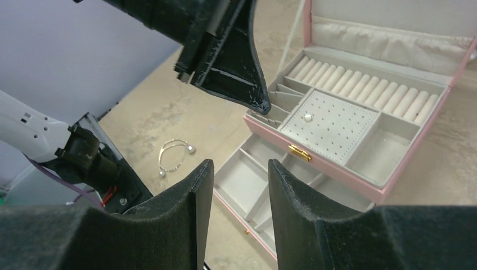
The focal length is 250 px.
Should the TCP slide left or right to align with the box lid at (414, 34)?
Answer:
Right, judging by the image.
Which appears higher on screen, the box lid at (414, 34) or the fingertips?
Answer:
In the frame, the box lid at (414, 34) appears higher than the fingertips.
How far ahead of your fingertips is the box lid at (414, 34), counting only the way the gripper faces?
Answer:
The box lid at (414, 34) is 22.2 cm ahead.
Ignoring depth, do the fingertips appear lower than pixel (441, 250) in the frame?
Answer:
No.
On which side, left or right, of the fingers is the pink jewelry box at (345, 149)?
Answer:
Right, that's it.
